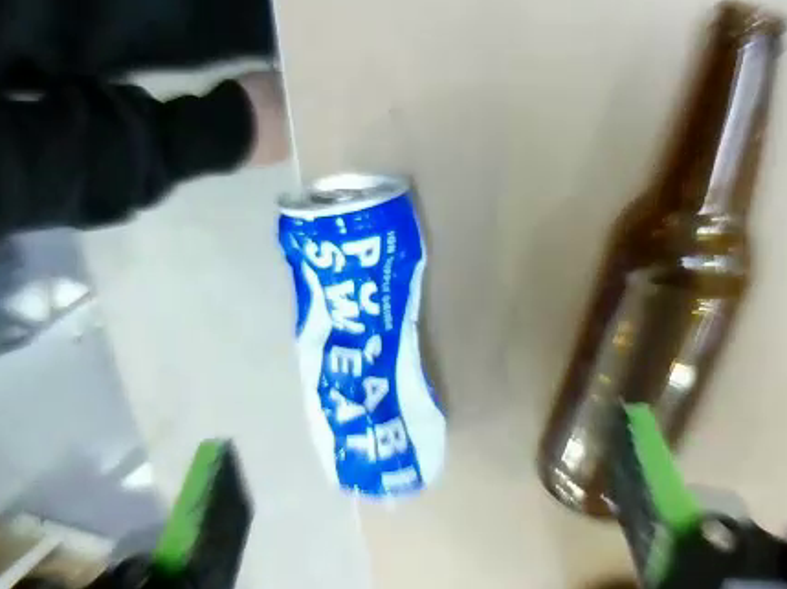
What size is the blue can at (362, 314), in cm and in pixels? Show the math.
True span ≈ 13.4 cm
Opposite edges: (342, 175), (390, 497)
Span in the image = √((390 - 342)² + (497 - 175)²) = 326 px
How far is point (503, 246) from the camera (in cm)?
26.6
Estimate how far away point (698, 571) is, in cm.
8.5
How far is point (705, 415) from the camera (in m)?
0.258
